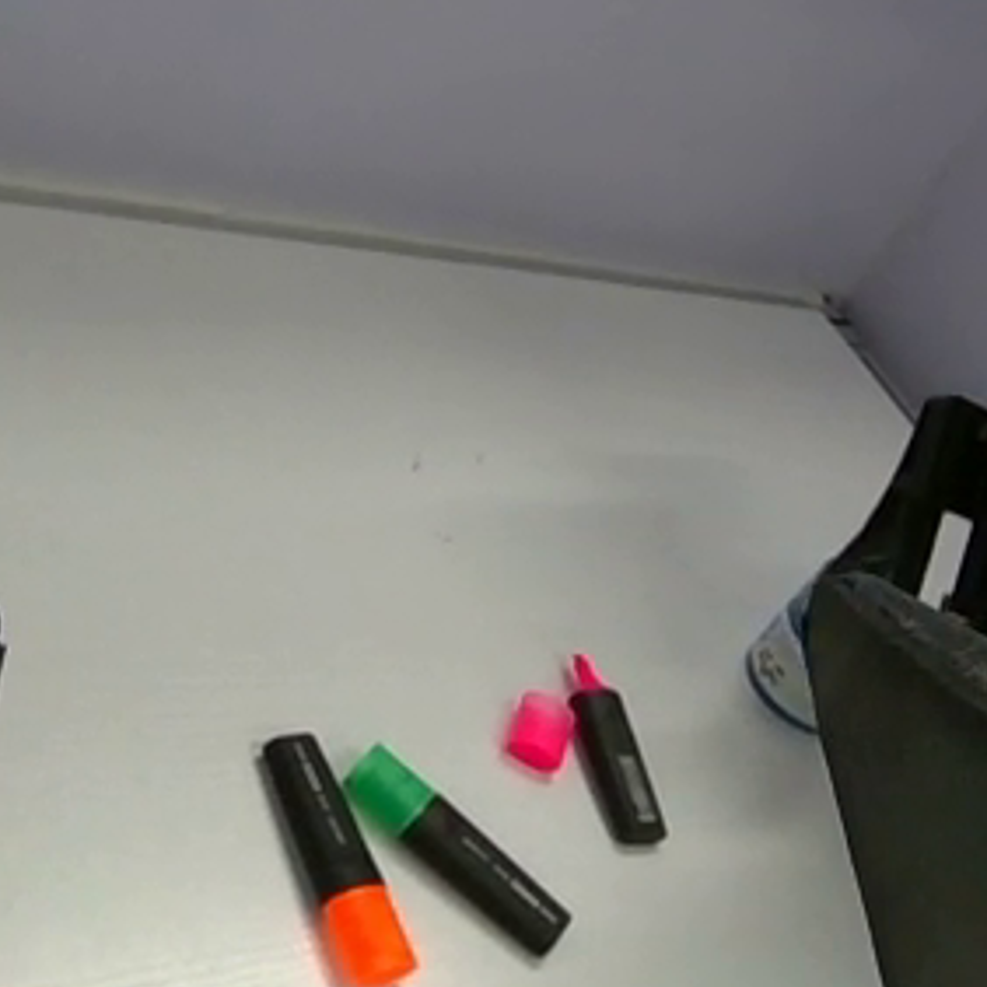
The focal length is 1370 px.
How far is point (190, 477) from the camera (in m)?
0.647
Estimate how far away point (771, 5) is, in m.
0.878
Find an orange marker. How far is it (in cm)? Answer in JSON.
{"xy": [344, 883], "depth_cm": 50.5}
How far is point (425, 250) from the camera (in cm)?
89.4
